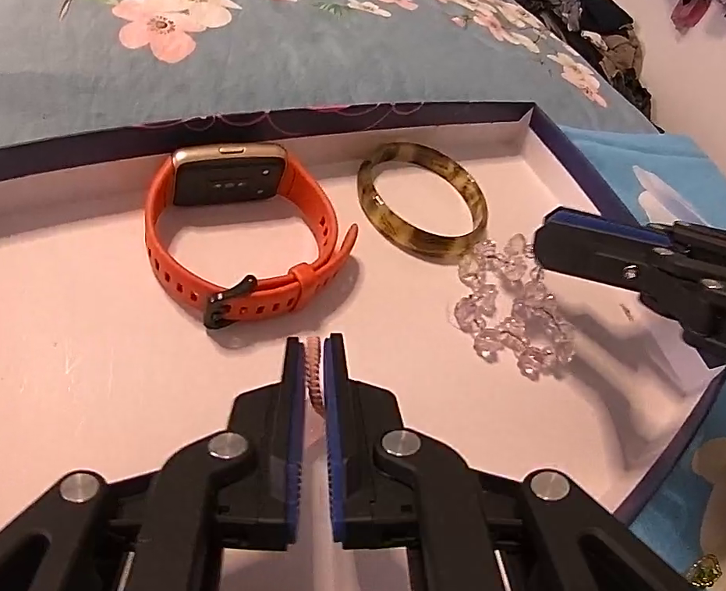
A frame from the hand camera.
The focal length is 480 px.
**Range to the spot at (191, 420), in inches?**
5.1 in

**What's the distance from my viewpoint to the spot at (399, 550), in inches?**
5.1 in

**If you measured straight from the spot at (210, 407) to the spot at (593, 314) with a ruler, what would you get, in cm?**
17.9 cm

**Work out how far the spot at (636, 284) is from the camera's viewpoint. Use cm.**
14.7 cm

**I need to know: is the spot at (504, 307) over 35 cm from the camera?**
No

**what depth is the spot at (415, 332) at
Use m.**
0.174 m

